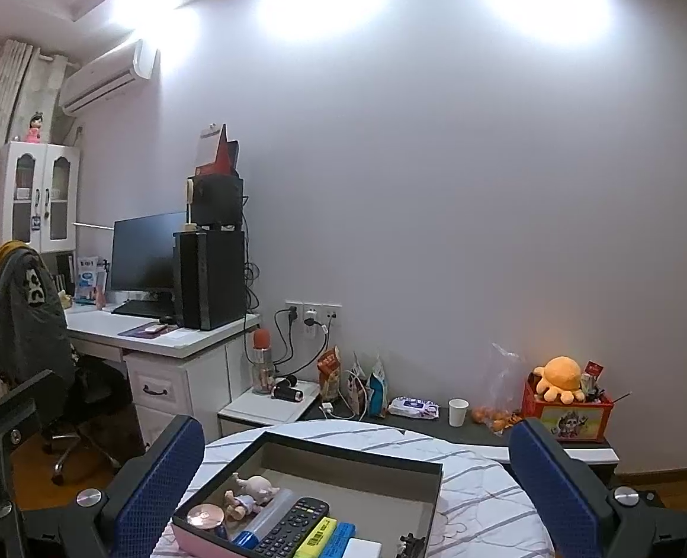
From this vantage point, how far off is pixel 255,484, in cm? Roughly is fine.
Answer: 42 centimeters
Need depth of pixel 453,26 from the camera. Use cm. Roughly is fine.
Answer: 126 centimeters
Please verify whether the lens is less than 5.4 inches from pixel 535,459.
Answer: yes
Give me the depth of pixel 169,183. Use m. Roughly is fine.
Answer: 1.69 meters
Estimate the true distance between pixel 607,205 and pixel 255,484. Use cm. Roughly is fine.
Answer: 149 centimeters
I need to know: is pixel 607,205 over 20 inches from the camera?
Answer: yes
